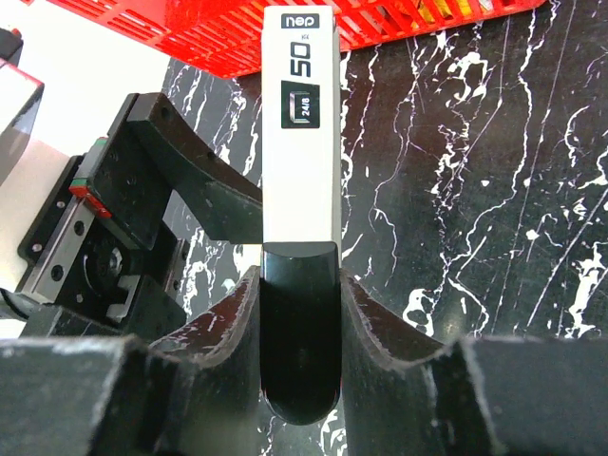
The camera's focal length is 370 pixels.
| Euclidean distance the point at (x=510, y=194) to the stapler at pixel (x=301, y=142) (centimeters) | 19.4 |
| the point at (x=449, y=239) distance from viewpoint (centimeters) | 27.6 |
| camera range to the stapler at pixel (x=301, y=142) (centimeters) | 12.4 |
| larger camera distance the point at (x=171, y=47) or the point at (x=510, y=194) | point at (x=171, y=47) |
| viewer distance to the point at (x=51, y=281) (centimeters) | 13.5 |
| lens-to-point at (x=85, y=110) distance (centimeters) | 59.6 |
